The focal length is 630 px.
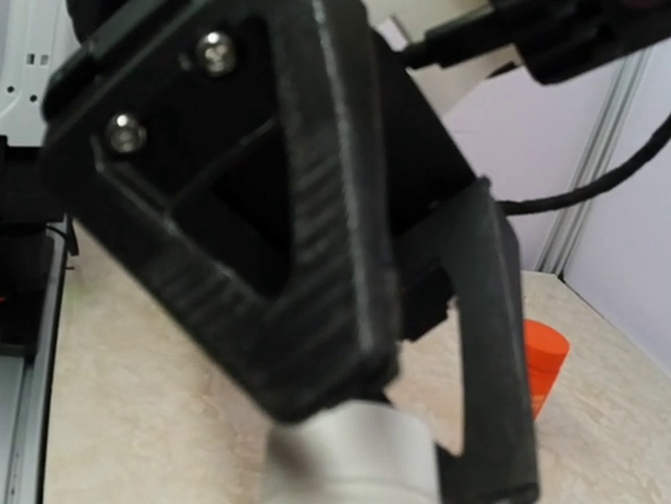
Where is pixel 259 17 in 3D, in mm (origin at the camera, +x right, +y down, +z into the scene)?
(-12, -37, 97)

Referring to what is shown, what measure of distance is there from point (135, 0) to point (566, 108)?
0.891m

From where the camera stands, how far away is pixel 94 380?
1.516ft

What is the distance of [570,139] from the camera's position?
0.936 metres

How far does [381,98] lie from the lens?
129 millimetres

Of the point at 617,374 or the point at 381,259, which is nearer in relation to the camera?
the point at 381,259

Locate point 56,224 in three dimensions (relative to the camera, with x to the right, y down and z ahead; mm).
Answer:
(-269, -27, 580)

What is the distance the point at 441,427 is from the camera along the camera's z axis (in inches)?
20.76

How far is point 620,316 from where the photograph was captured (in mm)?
884

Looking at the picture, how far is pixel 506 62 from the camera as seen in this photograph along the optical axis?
0.150 metres

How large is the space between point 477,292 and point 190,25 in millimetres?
77

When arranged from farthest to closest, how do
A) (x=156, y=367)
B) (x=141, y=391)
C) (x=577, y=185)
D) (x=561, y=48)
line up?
(x=577, y=185) → (x=156, y=367) → (x=141, y=391) → (x=561, y=48)

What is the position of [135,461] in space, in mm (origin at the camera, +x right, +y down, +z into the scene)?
(-134, 140, 400)

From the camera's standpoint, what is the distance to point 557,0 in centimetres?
12.1

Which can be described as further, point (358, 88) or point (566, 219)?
point (566, 219)

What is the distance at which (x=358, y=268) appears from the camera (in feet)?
0.234

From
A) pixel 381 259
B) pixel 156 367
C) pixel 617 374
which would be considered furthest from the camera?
pixel 617 374

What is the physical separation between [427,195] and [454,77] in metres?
0.032

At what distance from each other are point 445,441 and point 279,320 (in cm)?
47.2

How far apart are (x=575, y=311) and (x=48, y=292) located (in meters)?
0.676

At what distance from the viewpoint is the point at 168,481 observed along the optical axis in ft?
1.291

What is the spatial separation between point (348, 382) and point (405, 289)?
0.079m
